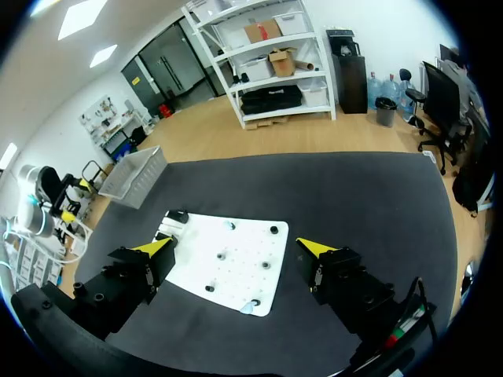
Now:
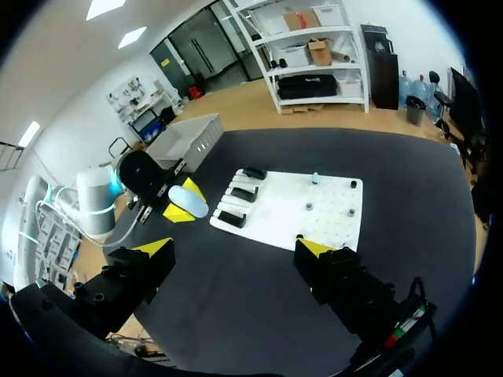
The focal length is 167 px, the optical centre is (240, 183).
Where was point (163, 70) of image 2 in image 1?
[133, 88]
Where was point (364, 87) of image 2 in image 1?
[329, 94]
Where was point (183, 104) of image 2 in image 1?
[154, 123]
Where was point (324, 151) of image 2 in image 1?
[251, 186]
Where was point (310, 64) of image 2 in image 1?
[272, 76]
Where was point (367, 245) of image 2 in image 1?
[284, 302]
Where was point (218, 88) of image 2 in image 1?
[187, 105]
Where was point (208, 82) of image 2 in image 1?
[178, 99]
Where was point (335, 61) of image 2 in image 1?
[298, 71]
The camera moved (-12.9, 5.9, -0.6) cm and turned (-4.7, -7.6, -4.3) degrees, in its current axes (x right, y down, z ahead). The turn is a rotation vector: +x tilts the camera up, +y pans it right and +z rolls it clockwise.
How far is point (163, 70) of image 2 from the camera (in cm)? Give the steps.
Match in image 1: (133, 88)
Lens distortion: too large to triangulate
Depth: about 360.1 cm
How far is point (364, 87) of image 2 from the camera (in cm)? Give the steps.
Match in image 1: (329, 94)
Lens distortion: too large to triangulate
Depth: about 116.4 cm
